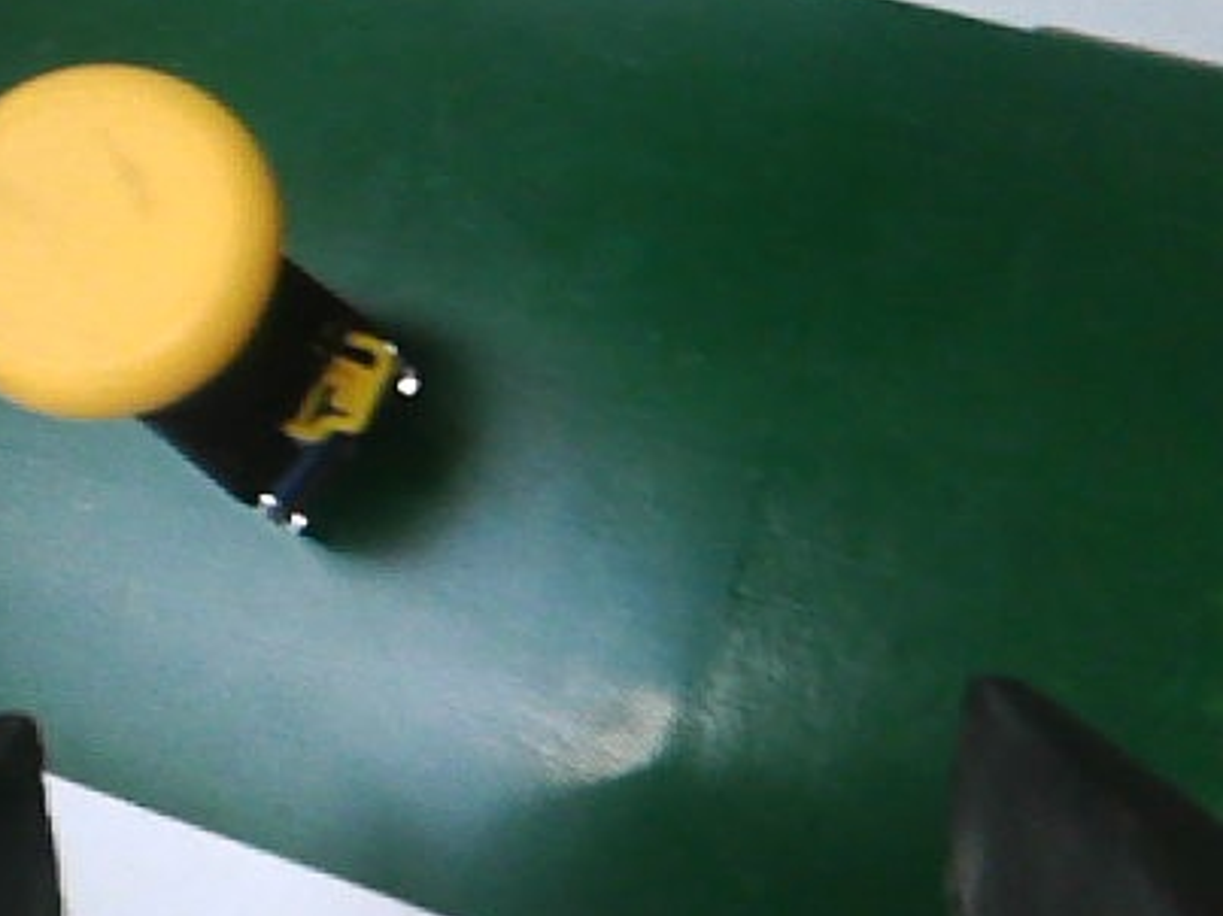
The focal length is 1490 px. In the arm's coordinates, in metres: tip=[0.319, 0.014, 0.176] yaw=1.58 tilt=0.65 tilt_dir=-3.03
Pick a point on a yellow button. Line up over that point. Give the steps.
Yellow button: pixel (104, 207)
Going straight down, the gripper lands at: (578, 831)
Offset right in the picture ≈ -0.039 m
Offset up in the picture ≈ 0.058 m
Picture right, in the arm's axes = (cos(yaw), sin(yaw)) = (cos(1.58), sin(1.58)) = (-0.009, 1.000)
Picture up, in the arm's axes = (-sin(yaw), cos(yaw)) = (-1.000, -0.009)
Move = offset right × picture right + offset up × picture up = -0.039 × (-0.009, 1.000) + 0.058 × (-1.000, -0.009) = (-0.058, -0.040) m
Goal = tip + move = (0.319, 0.014) + (-0.058, -0.040) = (0.261, -0.026) m
Length of the move = √((-0.058)² + (-0.040)²) = 0.070 m
Lined up already (within 0.02 m)? 0.070 ≥ 0.02, so no
